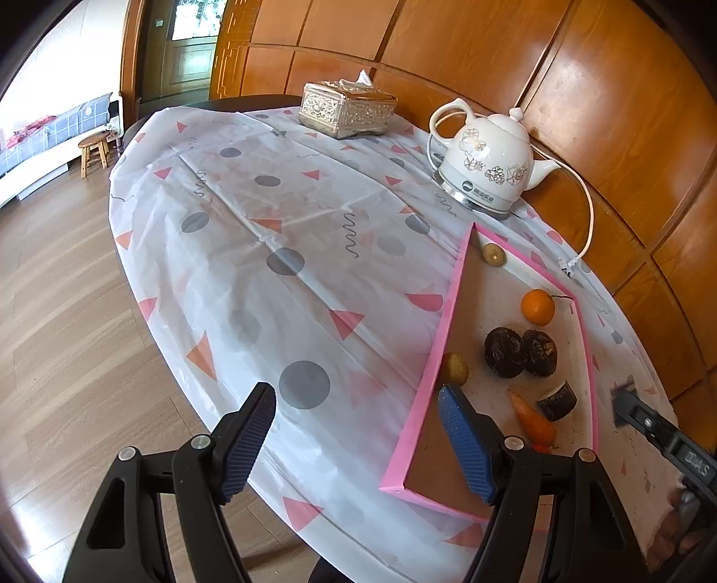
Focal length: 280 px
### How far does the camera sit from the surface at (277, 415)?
The surface at (277, 415) sits about 5.9 inches away.

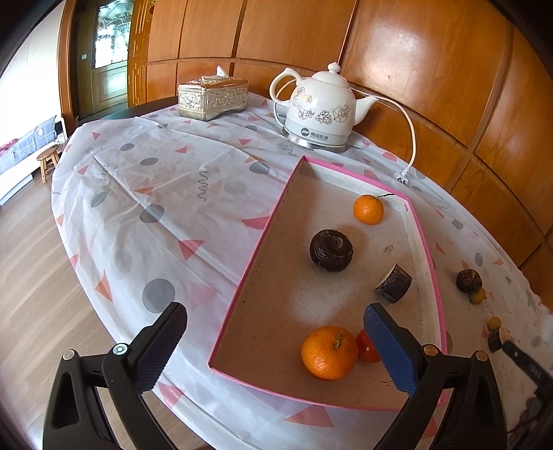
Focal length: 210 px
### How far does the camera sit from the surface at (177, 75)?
The surface at (177, 75) sits about 26.8 inches away.

